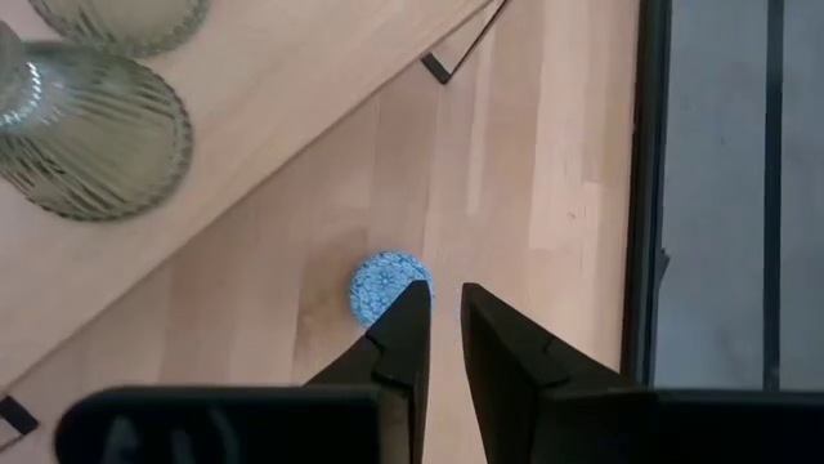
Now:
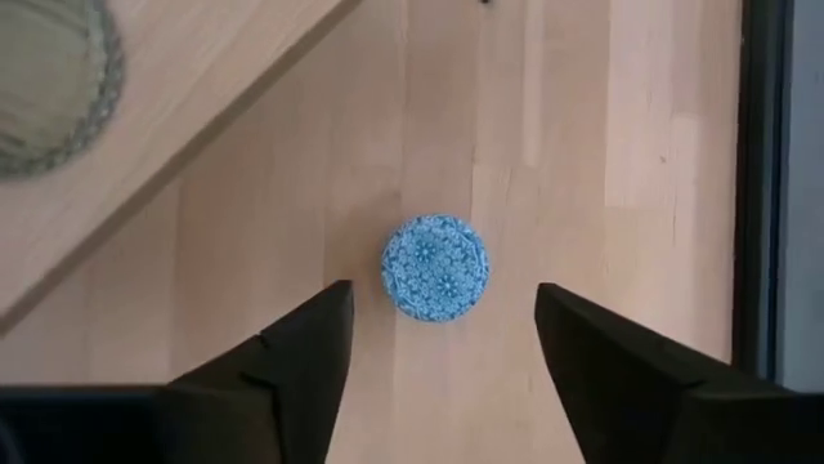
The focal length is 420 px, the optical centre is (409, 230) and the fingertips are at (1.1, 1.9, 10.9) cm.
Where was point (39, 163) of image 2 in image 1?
[129, 212]
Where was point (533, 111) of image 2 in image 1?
[476, 172]
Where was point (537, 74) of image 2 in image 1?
[481, 143]
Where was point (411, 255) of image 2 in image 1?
[374, 283]
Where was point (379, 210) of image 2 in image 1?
[350, 244]
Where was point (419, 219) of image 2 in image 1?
[381, 255]
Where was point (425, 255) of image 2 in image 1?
[385, 284]
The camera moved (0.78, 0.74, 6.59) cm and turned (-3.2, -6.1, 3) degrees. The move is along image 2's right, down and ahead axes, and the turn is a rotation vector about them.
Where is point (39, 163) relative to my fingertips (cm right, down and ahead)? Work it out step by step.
Match in image 1: (129, 212)
Lens distortion: small
Without the rotation = (129, 212) rotated by (3.2, 6.1, -3) degrees = (188, 203)
Parallax in x = 188 - 39 = 149 px
Pixels from centre = 188 - 409 = -221 px
Depth = (focal length × move right - pixels from centre × move ahead) / parallax = (420 × 0.78 - (-221) × 6.59) / 149 = (327.6 - (-1456.39)) / 149 = 1783.99 / 149 = 12.0 cm
Right of the camera ≈ -10.7 cm
Down from the camera ≈ -2.0 cm
From the fingertips = (right, down, depth) - fingertips = (-10.7, -2.0, 12.0) - (1.1, 1.9, 10.9) = (-11.8, -3.9, 1.1) cm
Would the fingertips close on that exact spot? no
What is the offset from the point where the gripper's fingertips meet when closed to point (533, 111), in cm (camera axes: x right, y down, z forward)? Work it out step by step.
Match in image 1: (476, 172)
Lens distortion: small
Without the rotation = (476, 172) rotated by (3.2, 6.1, -3) degrees = (520, 142)
Parallax in y = 142 - 111 = 31 px
Pixels from centre = 142 - 230 = -88 px
Depth = (focal length × move down - pixels from centre × move ahead) / parallax = (420 × 0.74 - (-88) × 6.59) / 31 = (310.8 - (-579.92)) / 31 = 890.72 / 31 = 28.7 cm
Right of the camera = (x - centre x) × depth / focal length = (533 - 409) × 28.7 / 420 = 8.5 cm
Down from the camera = (y - centre y) × depth / focal length = (111 - 230) × 28.7 / 420 = -8.1 cm
From the fingertips = (right, down, depth) - fingertips = (8.5, -8.1, 28.7) - (1.1, 1.9, 10.9) = (7.4, -10.0, 17.8) cm
Would the fingertips close on that exact spot? no
